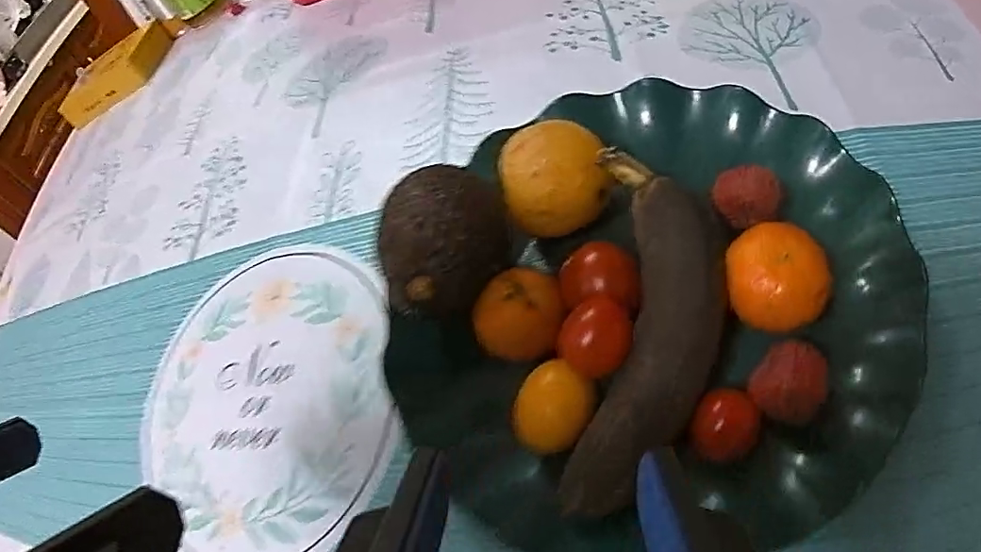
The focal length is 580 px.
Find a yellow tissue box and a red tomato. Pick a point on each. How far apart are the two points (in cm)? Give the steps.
Yellow tissue box: pixel (127, 65), depth ~ 54.6 cm
Red tomato: pixel (594, 342), depth ~ 21.3 cm
Difference in the image plane ~ 63.8 cm
Depth difference = 54.6 - 21.3 = 33.3 cm
Total distance = sqrt(difference in the image plane**2 + depth difference**2) = sqrt(63.8**2 + 33.3**2) = 72.0 cm
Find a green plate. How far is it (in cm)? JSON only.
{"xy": [453, 397], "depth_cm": 24.5}
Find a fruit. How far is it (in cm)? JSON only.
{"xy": [777, 265], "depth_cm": 20.8}
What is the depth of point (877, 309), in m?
0.208
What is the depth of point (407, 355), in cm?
25.1
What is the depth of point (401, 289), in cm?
22.7
